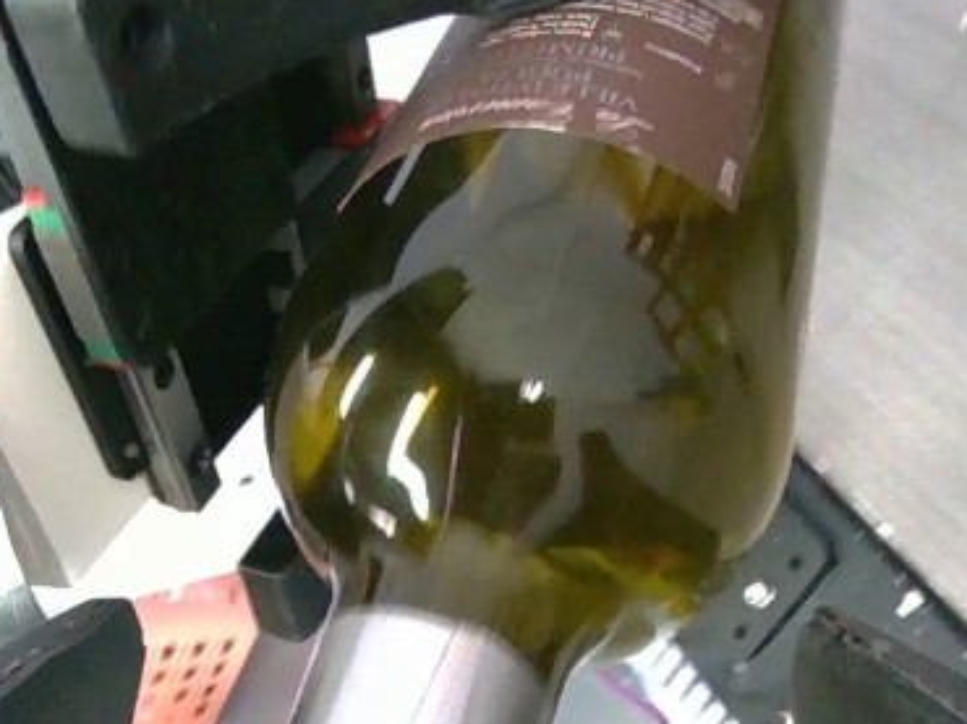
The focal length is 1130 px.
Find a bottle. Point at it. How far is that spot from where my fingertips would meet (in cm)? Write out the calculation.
Where the fingertips would meet: pixel (454, 630), depth ~ 14.9 cm
Bottle: pixel (534, 380), depth ~ 12.9 cm
Ahead = object depth - fingertip depth = 12.9 - 14.9 = -2.0 cm
Right of the fingertips ~ 0.9 cm
Down from the fingertips ~ -3.1 cm
Total distance = sqrt(ahead**2 + right**2 + down**2) = sqrt((-2.0)**2 + 0.9**2 + (-3.1)**2) = 3.8 cm
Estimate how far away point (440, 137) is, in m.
0.149
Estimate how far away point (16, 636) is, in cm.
13.8
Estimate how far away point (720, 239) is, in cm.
14.4
